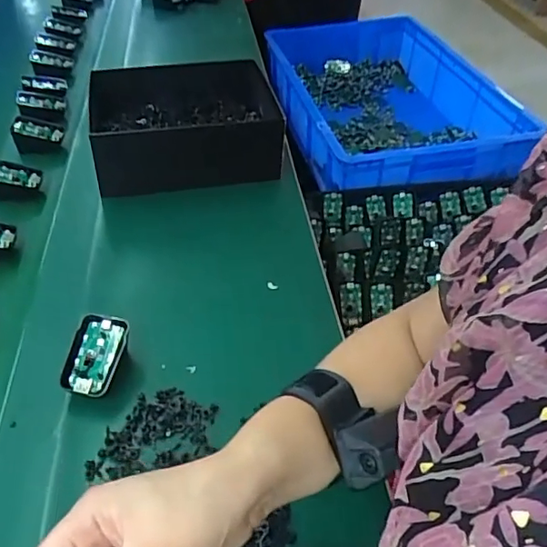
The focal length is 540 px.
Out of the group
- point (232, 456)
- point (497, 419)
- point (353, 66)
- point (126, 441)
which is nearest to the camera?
point (497, 419)

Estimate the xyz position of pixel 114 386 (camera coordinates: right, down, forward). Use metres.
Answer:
(-0.136, 0.096, 0.450)

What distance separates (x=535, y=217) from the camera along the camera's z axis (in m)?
0.244

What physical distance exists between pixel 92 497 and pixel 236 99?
0.586 meters

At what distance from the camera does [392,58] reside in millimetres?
1358

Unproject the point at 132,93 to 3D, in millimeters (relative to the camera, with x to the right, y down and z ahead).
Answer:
(-190, -241, 712)

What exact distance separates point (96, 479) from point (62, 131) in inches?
20.08

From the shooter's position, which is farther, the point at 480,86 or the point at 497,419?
the point at 480,86

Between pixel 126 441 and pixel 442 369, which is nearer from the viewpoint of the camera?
pixel 442 369

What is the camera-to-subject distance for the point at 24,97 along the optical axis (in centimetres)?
75.3

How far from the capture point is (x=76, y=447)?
0.407 m

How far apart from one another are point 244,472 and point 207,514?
0.029 metres

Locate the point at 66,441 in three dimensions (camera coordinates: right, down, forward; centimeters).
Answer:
(-16.2, 13.1, 40.8)

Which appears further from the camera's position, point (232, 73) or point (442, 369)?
point (232, 73)

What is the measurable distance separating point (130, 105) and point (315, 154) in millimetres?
477

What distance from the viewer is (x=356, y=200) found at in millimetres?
923

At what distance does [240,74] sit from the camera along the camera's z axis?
717mm

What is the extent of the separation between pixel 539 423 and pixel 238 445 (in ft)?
0.484

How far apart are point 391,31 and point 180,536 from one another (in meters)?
1.301

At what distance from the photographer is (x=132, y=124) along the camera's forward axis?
70.3 centimetres

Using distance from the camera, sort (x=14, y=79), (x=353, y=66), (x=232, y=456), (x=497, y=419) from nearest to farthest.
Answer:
(x=497, y=419) → (x=232, y=456) → (x=14, y=79) → (x=353, y=66)

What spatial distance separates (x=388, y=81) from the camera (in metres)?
1.348

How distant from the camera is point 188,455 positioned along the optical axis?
1.338 ft
